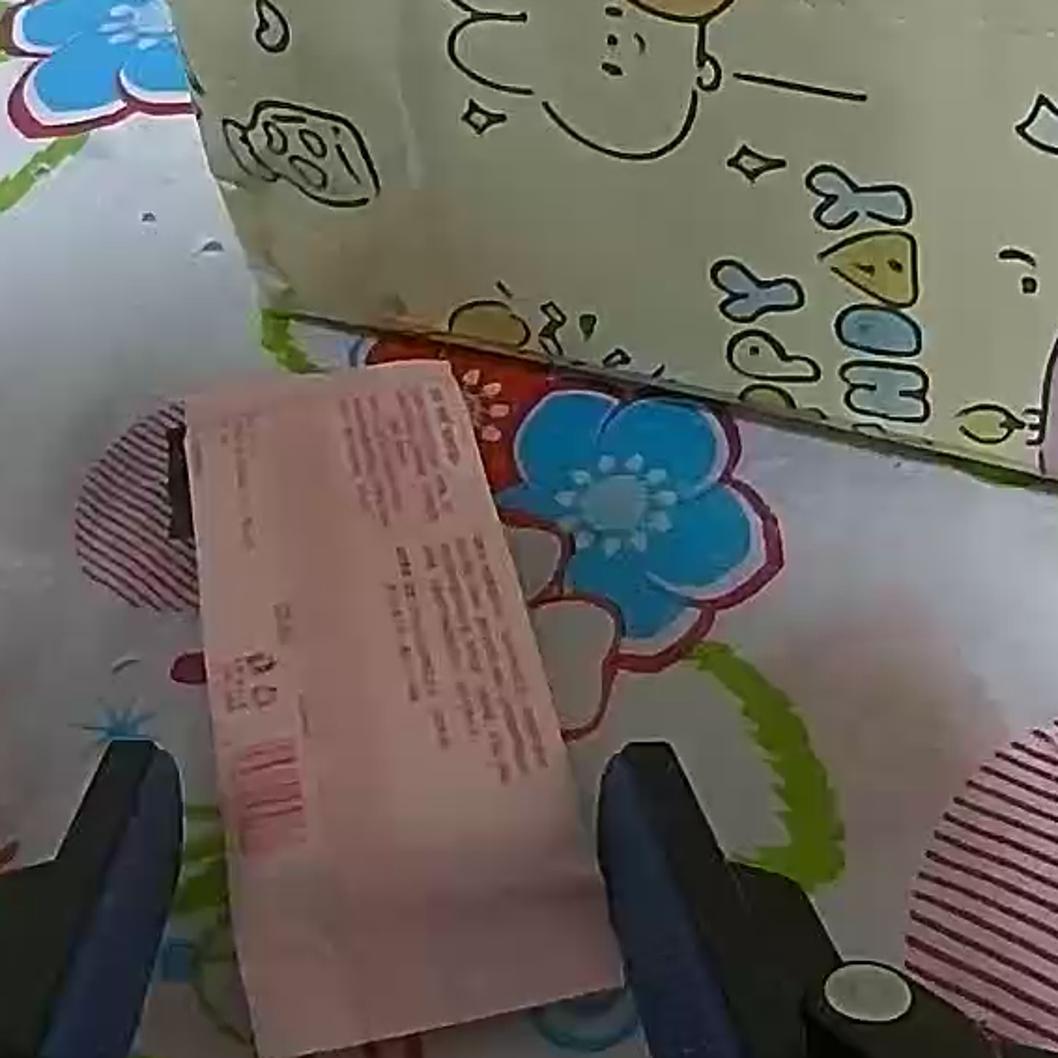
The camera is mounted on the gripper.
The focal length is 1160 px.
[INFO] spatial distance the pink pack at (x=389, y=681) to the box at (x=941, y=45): 9.0 centimeters
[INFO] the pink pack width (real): 3.8 centimeters
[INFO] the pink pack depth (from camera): 12.9 centimeters
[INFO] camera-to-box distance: 9.7 centimeters
